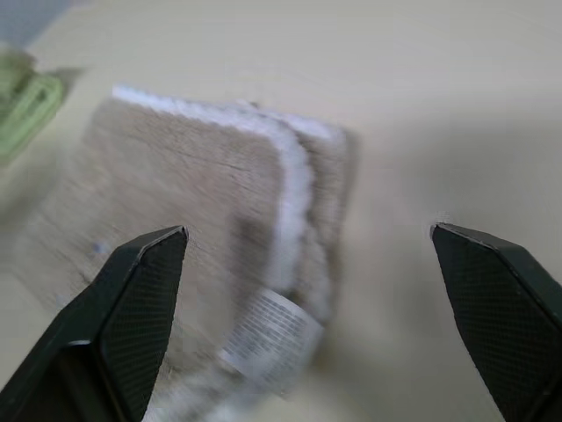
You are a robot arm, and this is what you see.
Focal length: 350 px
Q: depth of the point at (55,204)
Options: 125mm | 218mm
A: 218mm
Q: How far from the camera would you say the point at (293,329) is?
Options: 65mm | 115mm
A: 115mm
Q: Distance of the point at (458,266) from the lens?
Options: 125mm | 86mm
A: 86mm
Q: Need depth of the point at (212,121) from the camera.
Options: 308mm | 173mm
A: 173mm
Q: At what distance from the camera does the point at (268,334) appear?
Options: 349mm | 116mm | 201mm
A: 116mm
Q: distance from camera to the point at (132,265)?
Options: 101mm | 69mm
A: 69mm
